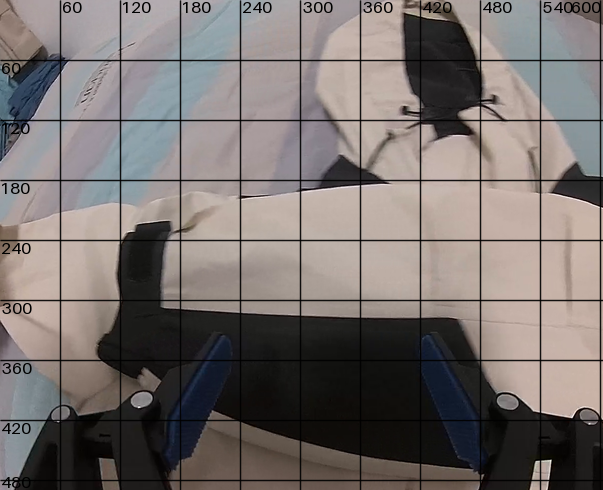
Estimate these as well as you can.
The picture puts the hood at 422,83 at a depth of 26.2 cm.
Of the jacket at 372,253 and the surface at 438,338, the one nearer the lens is the surface at 438,338.
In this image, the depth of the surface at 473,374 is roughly 7.8 cm.
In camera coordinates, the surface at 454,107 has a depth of 23.2 cm.
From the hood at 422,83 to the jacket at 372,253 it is 20.4 cm.
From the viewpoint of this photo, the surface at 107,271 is 21.7 cm away.
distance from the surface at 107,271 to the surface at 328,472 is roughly 21.7 cm
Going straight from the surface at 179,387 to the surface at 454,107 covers 28.3 cm.
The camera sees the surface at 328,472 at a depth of 13.3 cm.
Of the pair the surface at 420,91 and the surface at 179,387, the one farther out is the surface at 420,91.
